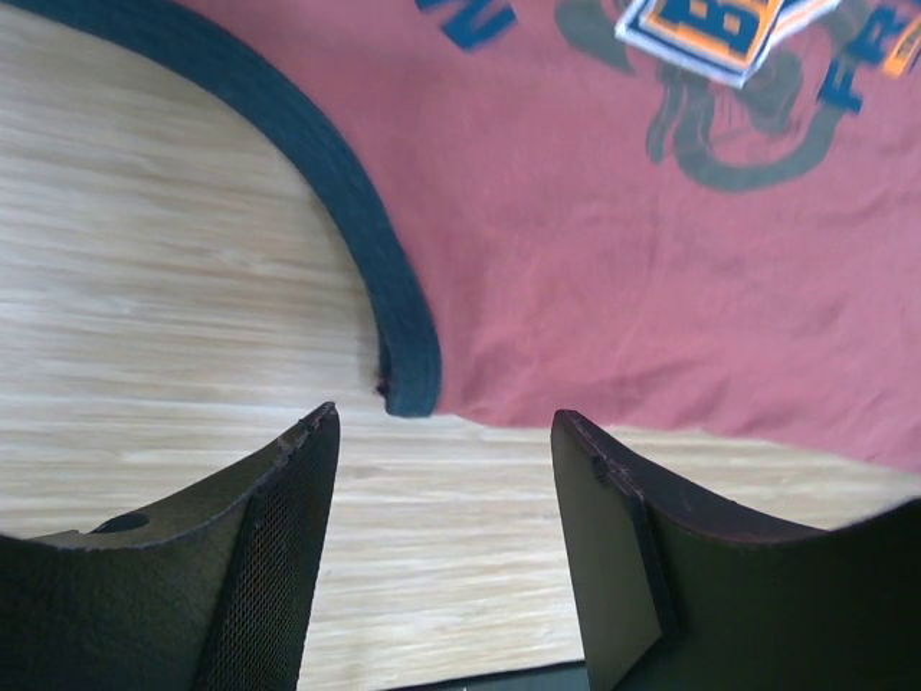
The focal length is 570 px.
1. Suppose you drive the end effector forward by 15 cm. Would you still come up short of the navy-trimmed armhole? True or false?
False
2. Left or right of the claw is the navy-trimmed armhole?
For the navy-trimmed armhole, it's left.
